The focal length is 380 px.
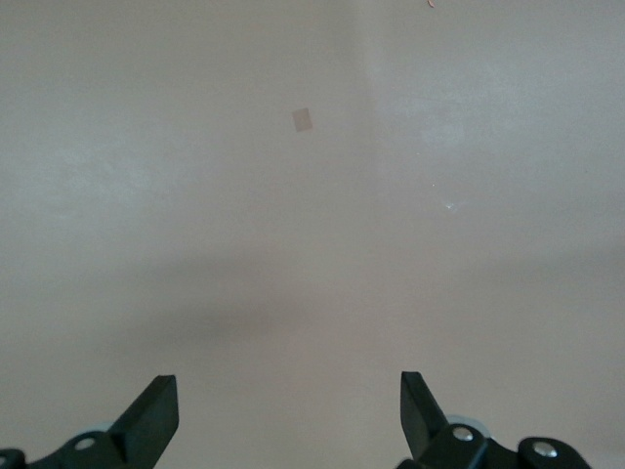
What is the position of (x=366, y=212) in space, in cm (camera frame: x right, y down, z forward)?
(7.4, -3.8, 55.1)

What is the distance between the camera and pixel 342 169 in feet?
1.779

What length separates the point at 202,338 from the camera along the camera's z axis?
592mm

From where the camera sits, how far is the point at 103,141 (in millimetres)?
546

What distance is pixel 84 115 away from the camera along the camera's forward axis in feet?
1.776

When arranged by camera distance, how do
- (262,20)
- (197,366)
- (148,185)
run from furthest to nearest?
(197,366) → (148,185) → (262,20)

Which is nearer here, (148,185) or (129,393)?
(148,185)

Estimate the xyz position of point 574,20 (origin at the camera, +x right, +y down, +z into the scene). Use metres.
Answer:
(0.345, -0.291, 0.500)

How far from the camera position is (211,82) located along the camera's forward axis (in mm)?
528

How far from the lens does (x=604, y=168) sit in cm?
52.9

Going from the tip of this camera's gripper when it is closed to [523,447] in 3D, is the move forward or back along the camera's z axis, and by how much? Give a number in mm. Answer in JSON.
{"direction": "back", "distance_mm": 68}

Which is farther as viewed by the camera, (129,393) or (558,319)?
(129,393)

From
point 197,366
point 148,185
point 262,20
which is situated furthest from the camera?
point 197,366

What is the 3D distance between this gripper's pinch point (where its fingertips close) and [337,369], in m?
0.454

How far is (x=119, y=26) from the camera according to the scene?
1.707 ft

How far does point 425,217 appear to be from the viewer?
1.802 ft

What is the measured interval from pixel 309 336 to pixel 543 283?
0.360m

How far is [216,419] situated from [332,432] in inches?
7.50

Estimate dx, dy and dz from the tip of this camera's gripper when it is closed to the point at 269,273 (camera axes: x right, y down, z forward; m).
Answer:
(-0.060, -0.011, 0.406)

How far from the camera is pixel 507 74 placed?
0.514m

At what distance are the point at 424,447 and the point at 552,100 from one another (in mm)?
556

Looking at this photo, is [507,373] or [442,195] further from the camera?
[507,373]

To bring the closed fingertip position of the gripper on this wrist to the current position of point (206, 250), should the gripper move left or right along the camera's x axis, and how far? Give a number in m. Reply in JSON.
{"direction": "left", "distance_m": 0.153}

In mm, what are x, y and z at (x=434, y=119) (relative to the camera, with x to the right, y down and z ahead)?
(166, -166, 527)

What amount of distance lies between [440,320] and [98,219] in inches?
21.26

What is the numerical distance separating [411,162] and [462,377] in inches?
13.45

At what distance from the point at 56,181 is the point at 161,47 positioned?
252 millimetres
